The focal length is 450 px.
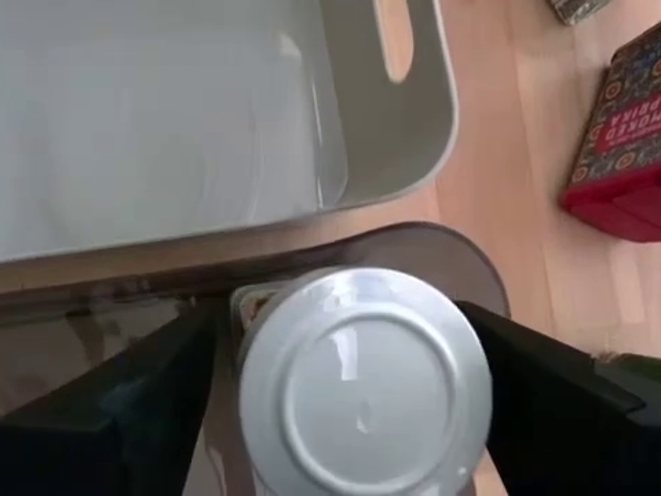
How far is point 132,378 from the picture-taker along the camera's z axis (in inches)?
2.53

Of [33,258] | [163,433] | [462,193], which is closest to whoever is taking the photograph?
[163,433]

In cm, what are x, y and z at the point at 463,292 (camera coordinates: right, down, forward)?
(3.4, 1.1, 11.8)

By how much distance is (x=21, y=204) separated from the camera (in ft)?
0.543

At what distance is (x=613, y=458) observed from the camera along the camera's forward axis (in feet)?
0.206

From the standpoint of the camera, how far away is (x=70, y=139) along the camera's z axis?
0.172 m

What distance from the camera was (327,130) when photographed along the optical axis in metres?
0.195

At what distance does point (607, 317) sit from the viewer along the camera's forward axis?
0.219m

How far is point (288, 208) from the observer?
0.614 ft

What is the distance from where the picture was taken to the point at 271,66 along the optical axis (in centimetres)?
19.2

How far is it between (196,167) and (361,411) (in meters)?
0.137

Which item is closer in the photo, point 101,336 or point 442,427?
point 442,427

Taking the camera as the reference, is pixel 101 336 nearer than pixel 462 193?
Yes

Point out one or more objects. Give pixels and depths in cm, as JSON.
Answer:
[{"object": "cap", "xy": [362, 380], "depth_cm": 7.6}]

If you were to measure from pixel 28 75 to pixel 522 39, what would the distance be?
0.733 ft

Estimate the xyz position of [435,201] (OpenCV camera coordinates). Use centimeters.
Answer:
(4.7, -2.1, 20.6)

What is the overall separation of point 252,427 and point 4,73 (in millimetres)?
181

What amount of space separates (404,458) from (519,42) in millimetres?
214
